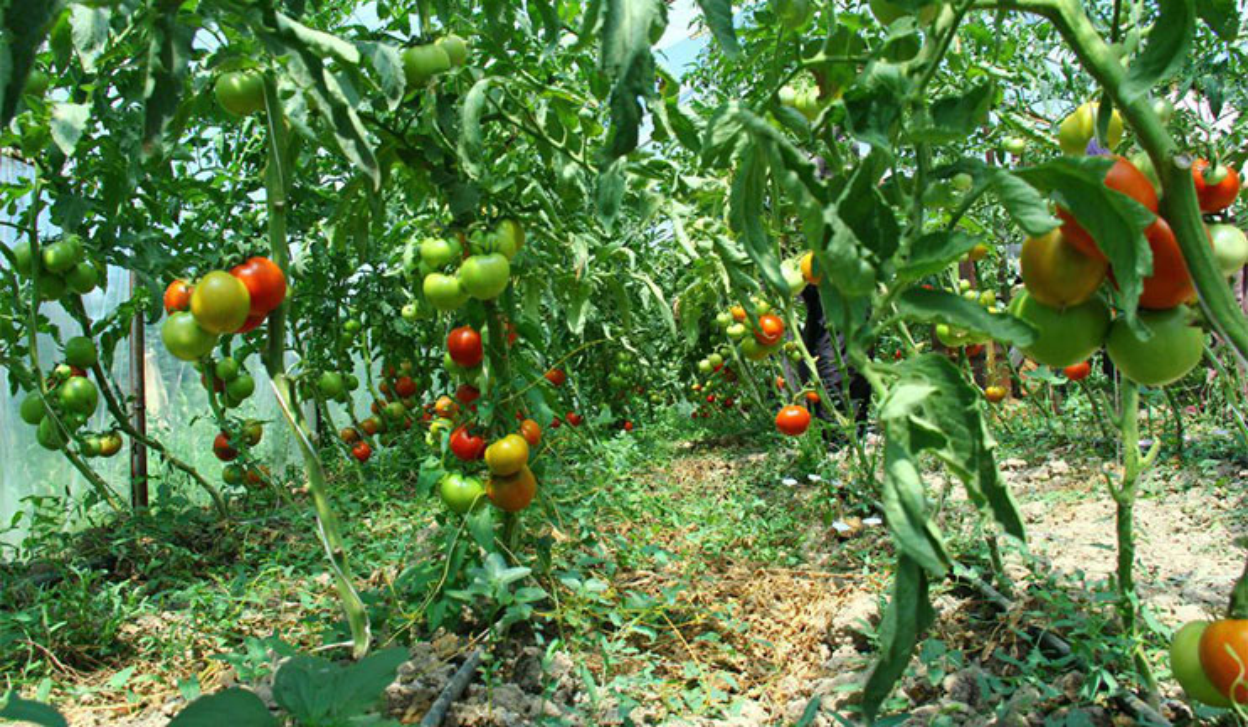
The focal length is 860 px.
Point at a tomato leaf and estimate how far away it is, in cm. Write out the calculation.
Position in the image: (1102, 217)
Edges: (1060, 159), (1142, 286)
Size in the image = √((1142 − 1060)² + (286 − 159)²) = 151 px
Physical size ≈ 9.5 cm
Distance from the camera = focal length × physical size ÷ size in the image = 860 × 9.5 ÷ 151 = 54.1 cm
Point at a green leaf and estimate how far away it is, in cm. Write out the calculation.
Position in the image: (898, 633)
Edges: (868, 722), (919, 566)
Size in the image = √((919 − 868)² + (722 − 566)²) = 164 px
Physical size ≈ 10.2 cm
Distance from the camera = focal length × physical size ÷ size in the image = 860 × 10.2 ÷ 164 = 53.5 cm
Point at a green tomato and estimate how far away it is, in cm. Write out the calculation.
Position in the image: (1063, 330)
Edges: (1011, 312), (1107, 334)
Size in the image = √((1107 − 1011)² + (334 − 312)²) = 98 px
Physical size ≈ 7.4 cm
Distance from the camera = focal length × physical size ÷ size in the image = 860 × 7.4 ÷ 98 = 64.9 cm
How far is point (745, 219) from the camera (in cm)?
67.3
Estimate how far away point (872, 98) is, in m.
0.631
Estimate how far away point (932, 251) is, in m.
0.579
